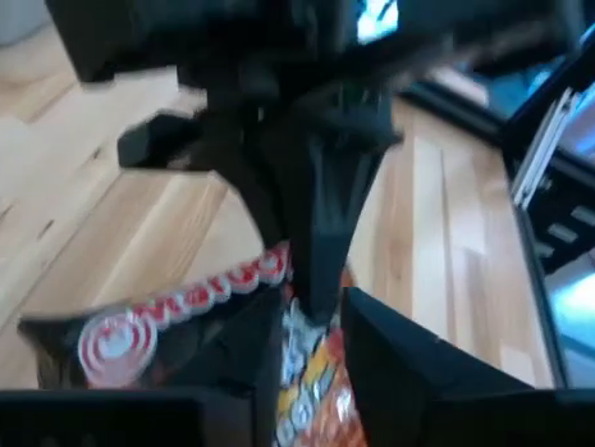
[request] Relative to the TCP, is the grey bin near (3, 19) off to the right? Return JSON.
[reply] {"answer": false}
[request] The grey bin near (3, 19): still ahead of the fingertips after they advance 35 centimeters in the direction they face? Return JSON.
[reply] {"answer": false}
